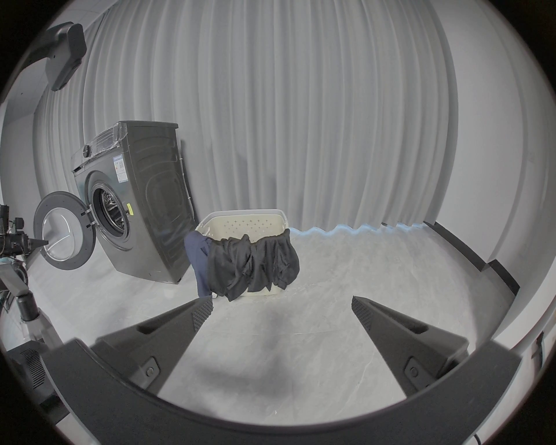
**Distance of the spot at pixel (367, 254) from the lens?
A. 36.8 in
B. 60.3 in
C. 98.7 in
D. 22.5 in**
A

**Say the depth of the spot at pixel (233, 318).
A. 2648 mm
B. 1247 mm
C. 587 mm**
C

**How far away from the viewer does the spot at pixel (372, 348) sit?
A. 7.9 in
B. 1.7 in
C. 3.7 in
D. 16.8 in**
D

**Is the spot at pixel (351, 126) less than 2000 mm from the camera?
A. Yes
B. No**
A

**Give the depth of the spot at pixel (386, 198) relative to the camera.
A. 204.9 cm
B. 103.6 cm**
B

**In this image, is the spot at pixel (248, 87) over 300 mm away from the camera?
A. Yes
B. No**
A

